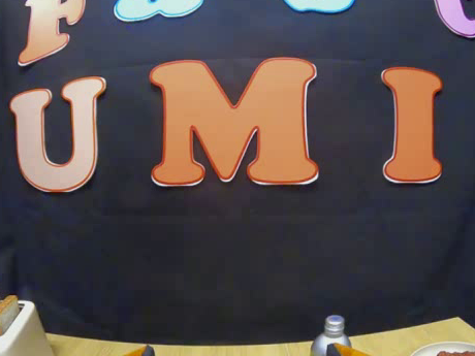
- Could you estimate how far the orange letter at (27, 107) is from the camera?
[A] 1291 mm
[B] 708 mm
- B
